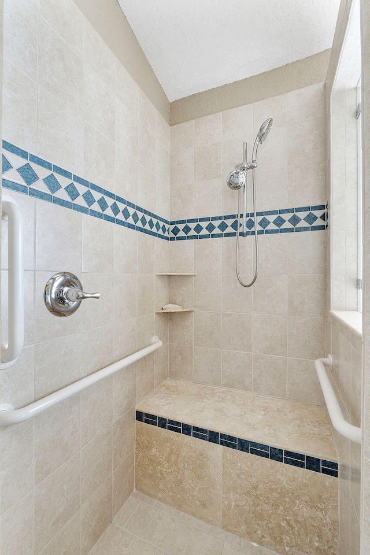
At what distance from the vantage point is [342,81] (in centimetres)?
128

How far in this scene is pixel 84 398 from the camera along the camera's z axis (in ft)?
3.69

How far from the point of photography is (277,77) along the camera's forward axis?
1.63 meters

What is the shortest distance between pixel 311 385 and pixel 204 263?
1.03 meters

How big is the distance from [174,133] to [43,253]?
147 cm

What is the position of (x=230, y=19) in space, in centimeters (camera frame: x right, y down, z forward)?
(25, -142, 140)

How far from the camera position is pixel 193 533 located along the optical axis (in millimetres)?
1229

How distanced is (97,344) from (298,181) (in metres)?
1.50

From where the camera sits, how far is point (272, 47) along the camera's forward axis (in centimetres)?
153

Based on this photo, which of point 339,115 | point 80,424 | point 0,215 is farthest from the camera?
point 339,115

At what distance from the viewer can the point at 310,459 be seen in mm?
1120

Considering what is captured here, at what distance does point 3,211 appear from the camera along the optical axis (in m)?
0.67

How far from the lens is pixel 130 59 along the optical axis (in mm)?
1468

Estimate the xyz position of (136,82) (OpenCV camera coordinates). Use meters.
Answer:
(-0.29, -1.16, 1.52)

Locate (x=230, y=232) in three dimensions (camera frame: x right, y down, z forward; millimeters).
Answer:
(314, -310, 1756)

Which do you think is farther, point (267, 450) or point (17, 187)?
point (267, 450)

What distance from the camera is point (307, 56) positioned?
1.56m

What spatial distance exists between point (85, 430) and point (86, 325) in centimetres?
46

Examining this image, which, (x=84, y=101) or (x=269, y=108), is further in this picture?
(x=269, y=108)

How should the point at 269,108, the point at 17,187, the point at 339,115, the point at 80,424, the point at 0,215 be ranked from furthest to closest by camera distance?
the point at 269,108 > the point at 339,115 > the point at 80,424 > the point at 17,187 > the point at 0,215

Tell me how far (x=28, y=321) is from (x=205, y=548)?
1.29 m

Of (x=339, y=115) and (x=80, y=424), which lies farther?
(x=339, y=115)

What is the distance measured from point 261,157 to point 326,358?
1.32 metres
